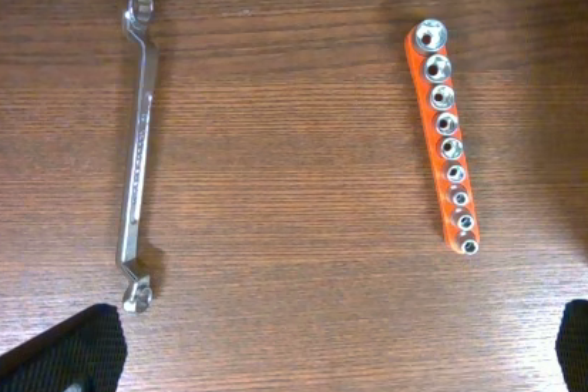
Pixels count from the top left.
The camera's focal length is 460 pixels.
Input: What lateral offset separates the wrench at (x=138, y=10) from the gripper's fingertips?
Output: 10.1 centimetres left
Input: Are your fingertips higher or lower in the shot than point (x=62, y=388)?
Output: higher
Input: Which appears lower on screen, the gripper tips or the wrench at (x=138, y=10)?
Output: the gripper tips
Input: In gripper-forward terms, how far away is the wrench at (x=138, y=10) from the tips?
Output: 16.6 centimetres
